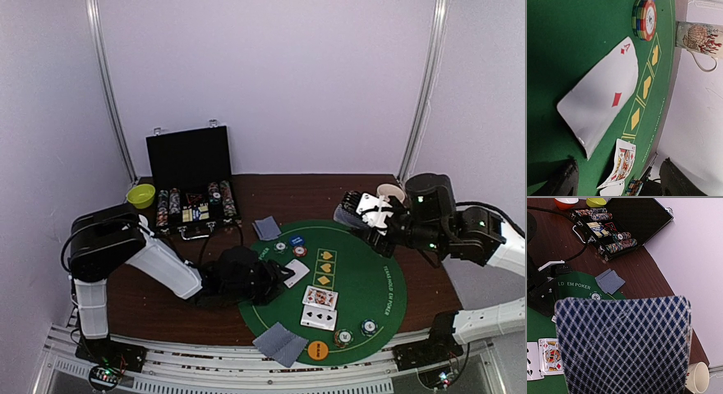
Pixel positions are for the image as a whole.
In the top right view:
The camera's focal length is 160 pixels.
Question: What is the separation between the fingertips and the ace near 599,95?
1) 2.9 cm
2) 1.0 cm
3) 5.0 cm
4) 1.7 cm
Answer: 3) 5.0 cm

